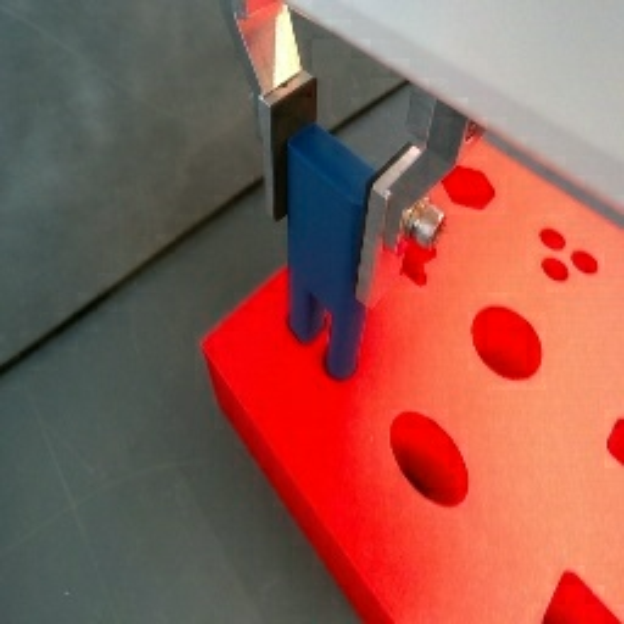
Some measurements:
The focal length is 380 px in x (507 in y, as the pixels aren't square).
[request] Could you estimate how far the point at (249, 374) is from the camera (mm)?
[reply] Maybe 195 millimetres.
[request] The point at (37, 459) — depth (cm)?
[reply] Close to 22.7 centimetres.
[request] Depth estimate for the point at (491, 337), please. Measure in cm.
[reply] Maybe 22.2 centimetres.
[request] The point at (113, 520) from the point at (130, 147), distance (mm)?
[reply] Around 195 millimetres, point to point.
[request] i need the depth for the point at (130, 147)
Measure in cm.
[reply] It's roughly 28.3 centimetres from the lens.
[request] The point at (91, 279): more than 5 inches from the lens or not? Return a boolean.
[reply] true
